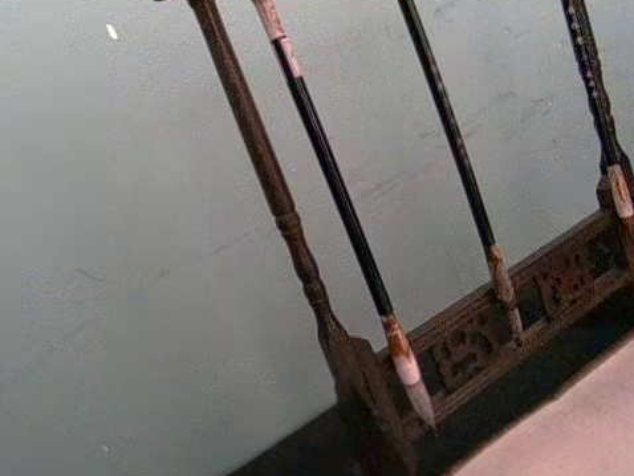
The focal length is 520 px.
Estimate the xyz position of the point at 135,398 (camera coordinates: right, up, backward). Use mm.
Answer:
(-146, -129, -411)

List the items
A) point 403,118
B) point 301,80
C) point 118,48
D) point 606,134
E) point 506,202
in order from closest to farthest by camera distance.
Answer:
point 301,80
point 606,134
point 118,48
point 403,118
point 506,202

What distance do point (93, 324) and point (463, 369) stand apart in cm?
26.6

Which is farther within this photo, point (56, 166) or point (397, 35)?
point (397, 35)

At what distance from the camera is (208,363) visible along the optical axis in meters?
0.429

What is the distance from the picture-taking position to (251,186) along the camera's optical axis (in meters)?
0.409

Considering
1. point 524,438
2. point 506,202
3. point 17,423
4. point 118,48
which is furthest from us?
point 506,202

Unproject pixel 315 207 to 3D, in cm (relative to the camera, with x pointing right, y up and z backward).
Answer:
(-0.2, 2.5, -43.4)

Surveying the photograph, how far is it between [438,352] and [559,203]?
1.044ft

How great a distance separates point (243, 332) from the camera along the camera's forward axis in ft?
1.426

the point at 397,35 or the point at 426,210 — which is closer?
the point at 397,35

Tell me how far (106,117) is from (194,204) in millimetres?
89

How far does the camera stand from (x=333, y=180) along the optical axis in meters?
0.270

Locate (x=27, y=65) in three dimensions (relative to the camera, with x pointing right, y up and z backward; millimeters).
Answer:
(-191, 114, -330)

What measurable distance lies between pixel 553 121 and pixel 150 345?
42.0 centimetres

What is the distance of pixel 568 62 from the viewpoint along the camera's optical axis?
19.76 inches

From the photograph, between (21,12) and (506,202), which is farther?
(506,202)

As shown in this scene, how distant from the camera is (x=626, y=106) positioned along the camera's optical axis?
542 millimetres

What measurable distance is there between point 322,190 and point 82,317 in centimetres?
21.2

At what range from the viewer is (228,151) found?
1.300 ft

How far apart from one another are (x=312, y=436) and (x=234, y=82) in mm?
228

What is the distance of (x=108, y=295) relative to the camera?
0.384 meters

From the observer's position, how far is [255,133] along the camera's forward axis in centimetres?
25.2
